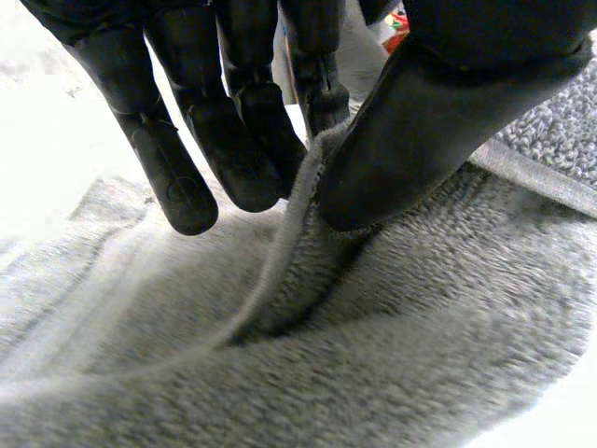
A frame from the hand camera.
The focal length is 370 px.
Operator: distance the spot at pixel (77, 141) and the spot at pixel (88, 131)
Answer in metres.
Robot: 0.030 metres
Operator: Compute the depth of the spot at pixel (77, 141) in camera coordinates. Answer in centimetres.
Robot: 66.2 centimetres
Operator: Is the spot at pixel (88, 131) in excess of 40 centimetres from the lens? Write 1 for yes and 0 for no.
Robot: 1
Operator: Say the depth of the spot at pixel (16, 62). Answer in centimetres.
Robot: 57.3 centimetres
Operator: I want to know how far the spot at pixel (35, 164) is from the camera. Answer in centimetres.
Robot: 60.2 centimetres
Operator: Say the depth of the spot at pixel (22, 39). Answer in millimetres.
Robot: 579 millimetres
